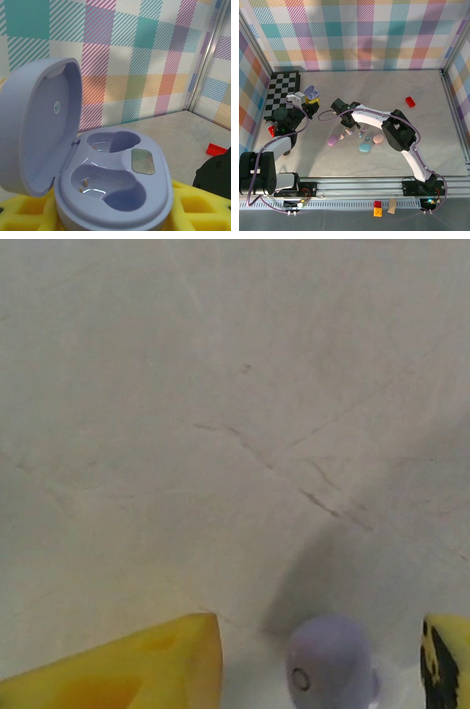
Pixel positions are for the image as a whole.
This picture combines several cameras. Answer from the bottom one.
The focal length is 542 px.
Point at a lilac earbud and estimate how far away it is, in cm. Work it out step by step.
Pixel: (328, 675)
Opposite edges: (289, 690), (373, 659)
Size in pixels = sqrt((373 - 289)^2 + (690 - 659)^2) = 90 px
True size ≈ 1.6 cm
Distance = focal length * true size / size in pixels = 542 * 1.6 / 90 = 9.6 cm
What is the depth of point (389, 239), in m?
0.097
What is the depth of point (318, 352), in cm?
9.6
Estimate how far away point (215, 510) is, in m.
0.094
